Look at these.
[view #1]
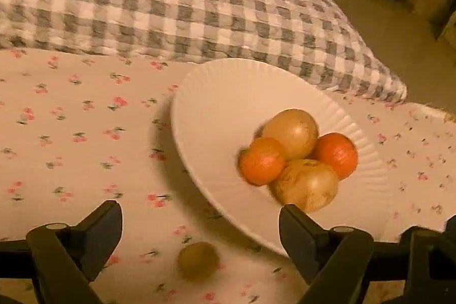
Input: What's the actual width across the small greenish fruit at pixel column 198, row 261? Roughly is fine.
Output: 31 millimeters
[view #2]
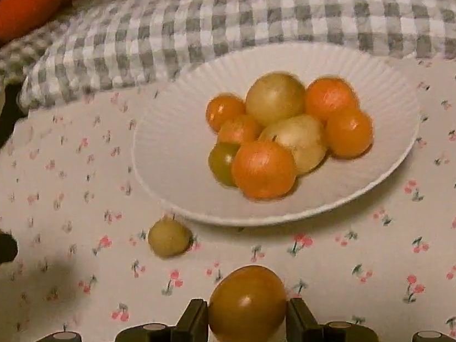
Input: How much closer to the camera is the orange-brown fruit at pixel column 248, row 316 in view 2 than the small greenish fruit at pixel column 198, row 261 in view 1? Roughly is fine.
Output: 107 millimeters
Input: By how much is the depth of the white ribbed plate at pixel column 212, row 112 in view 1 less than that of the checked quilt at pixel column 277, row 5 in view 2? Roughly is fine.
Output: 71 millimeters
